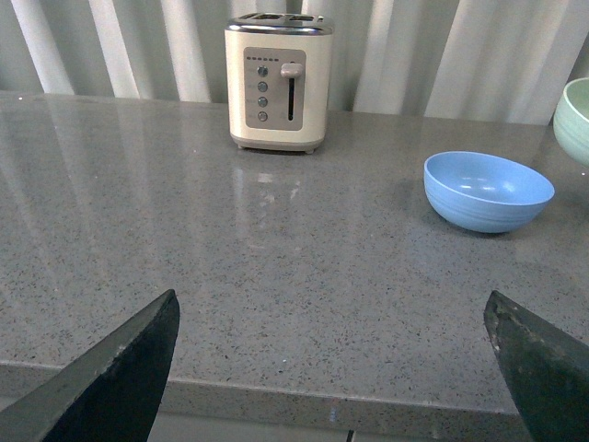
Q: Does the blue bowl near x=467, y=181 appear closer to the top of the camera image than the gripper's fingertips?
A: yes
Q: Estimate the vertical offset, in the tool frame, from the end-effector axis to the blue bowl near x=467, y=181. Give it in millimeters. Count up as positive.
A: -112
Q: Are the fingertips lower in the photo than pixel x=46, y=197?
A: yes
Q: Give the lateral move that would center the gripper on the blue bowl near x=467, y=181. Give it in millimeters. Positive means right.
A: +209
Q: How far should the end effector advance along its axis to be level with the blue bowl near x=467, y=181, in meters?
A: 0.348
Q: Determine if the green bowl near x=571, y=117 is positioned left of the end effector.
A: no
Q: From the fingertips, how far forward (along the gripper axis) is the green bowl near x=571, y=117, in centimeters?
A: 28.6
